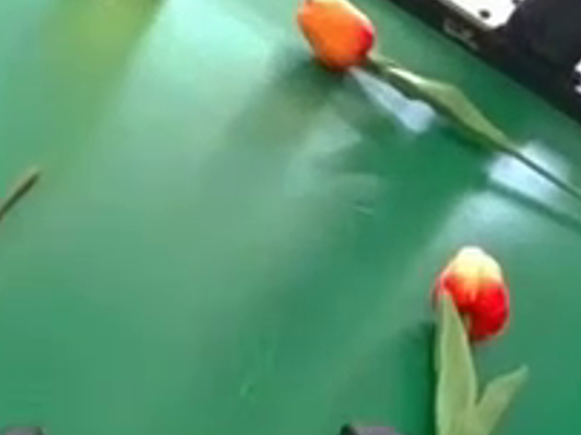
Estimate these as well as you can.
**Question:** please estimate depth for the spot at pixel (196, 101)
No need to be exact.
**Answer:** 18in

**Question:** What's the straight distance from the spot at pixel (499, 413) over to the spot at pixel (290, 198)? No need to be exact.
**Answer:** 5in

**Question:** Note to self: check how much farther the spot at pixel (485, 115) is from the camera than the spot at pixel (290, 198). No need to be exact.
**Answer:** 6in

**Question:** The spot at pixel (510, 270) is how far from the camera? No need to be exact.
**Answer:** 19in

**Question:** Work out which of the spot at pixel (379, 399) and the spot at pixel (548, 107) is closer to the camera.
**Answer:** the spot at pixel (379, 399)

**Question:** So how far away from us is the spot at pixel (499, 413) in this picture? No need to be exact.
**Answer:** 16in

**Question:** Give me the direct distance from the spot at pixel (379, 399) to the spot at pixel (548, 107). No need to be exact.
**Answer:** 13in

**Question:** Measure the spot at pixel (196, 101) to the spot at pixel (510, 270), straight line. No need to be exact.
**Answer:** 7in

